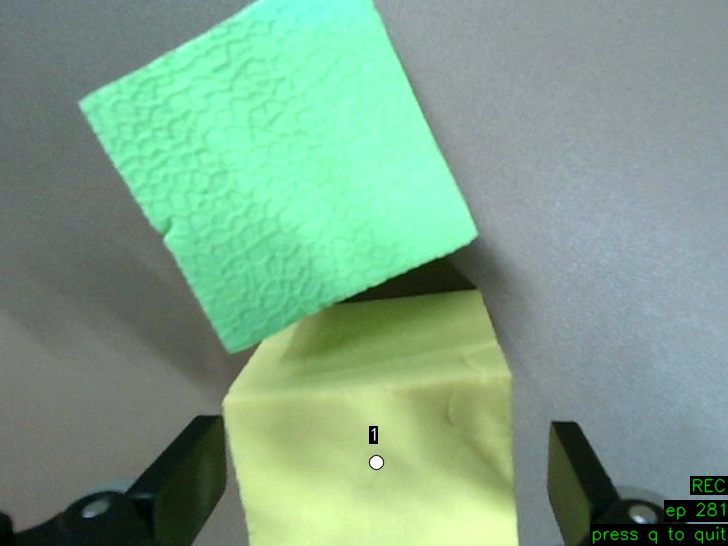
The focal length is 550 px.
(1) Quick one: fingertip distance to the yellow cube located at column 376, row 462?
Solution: roughly 4.6 cm
